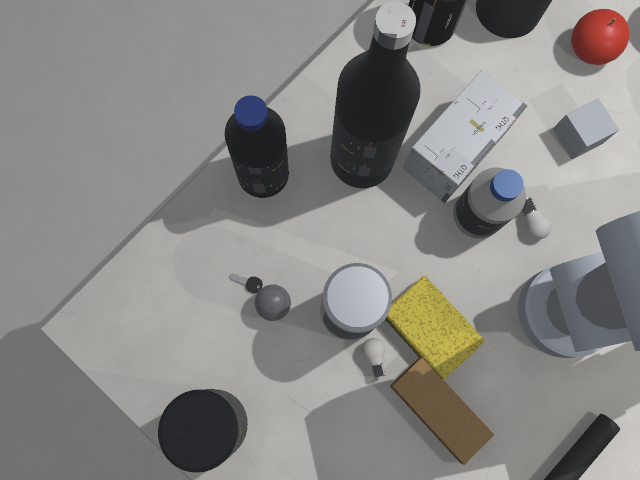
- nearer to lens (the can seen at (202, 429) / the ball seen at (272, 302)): the can
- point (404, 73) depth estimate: 22 inches
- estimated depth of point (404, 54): 21 inches
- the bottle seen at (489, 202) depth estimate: 27 inches
